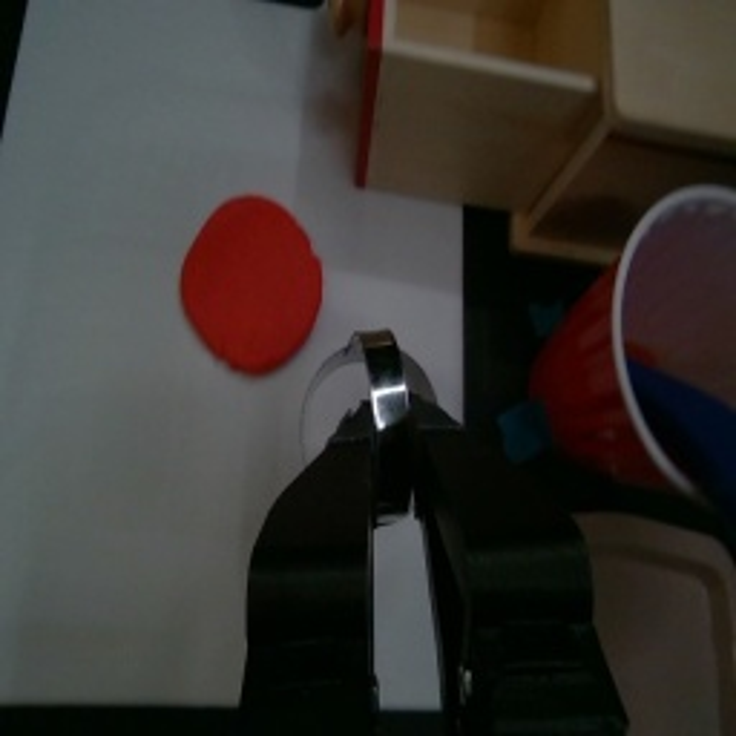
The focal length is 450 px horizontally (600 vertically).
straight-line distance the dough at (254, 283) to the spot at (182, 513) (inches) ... 2.7
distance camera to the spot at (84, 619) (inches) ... 6.0
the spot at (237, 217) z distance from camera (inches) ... 7.0
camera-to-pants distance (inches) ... Pants not visible
